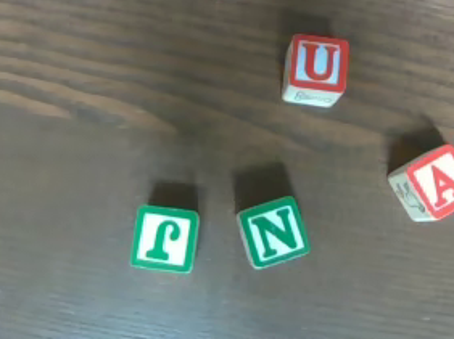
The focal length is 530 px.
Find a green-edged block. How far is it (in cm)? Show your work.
Position in the image: (272, 227)
Opposite edges: (243, 242), (303, 223)
Apparent size = √((303 − 243)² + (242 − 223)²) = 63 px
True size ≈ 3.1 cm
Distance from the camera = focal length × true size ÷ apparent size = 530 × 3.1 ÷ 63 = 26.1 cm
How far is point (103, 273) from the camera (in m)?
0.28
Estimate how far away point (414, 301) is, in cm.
28.0
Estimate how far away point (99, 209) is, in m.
0.29
